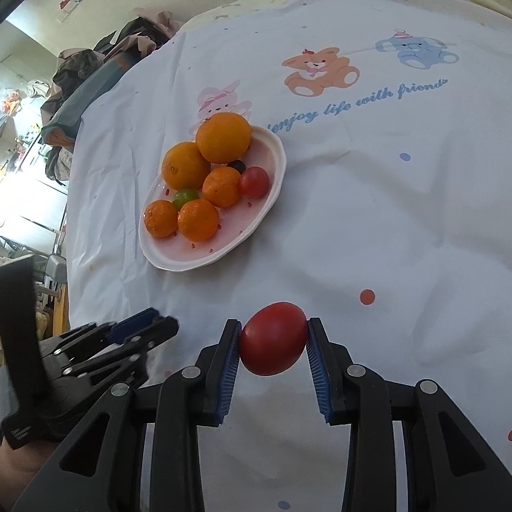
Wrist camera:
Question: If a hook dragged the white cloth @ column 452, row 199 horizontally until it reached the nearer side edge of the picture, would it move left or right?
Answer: right

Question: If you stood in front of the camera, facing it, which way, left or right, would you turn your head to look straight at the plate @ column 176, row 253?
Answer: right

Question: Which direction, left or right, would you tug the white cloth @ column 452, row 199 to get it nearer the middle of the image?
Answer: left

